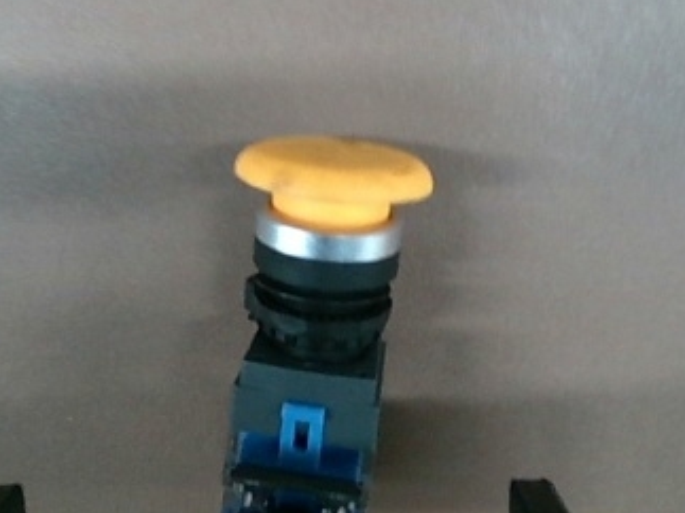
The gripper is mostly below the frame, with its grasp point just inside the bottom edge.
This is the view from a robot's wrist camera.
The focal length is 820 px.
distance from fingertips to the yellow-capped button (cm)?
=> around 6.4 cm
